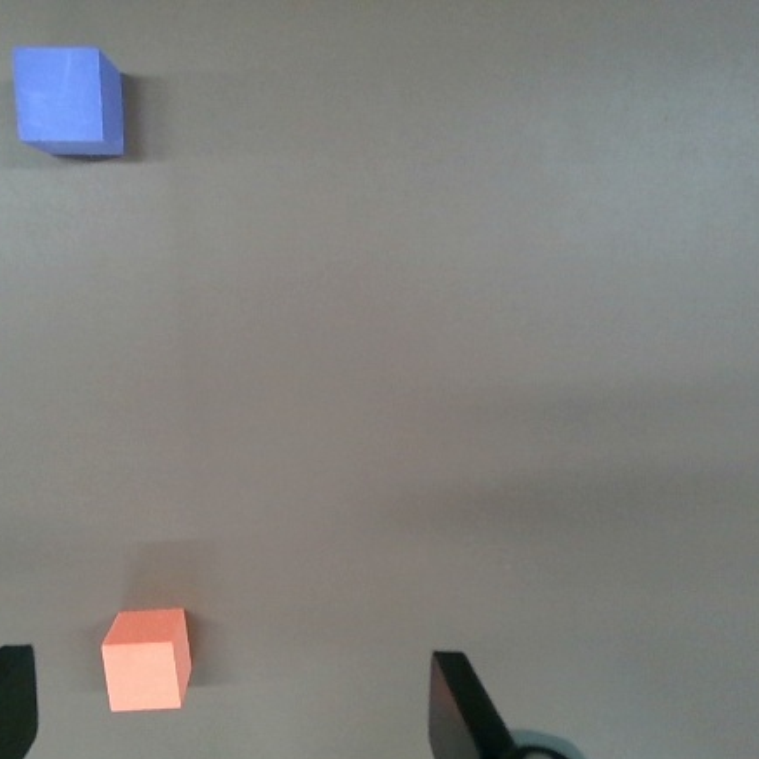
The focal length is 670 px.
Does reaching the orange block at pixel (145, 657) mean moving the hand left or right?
left

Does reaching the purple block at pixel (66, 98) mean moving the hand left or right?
left

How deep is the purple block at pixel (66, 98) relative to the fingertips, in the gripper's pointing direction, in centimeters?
32.9 centimeters

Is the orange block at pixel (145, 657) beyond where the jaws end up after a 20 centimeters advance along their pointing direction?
yep

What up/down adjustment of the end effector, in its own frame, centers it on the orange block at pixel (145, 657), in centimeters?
down: 18.4 centimeters

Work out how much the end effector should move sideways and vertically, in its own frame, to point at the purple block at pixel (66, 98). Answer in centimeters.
left: 13.6 centimeters, up: 24.6 centimeters

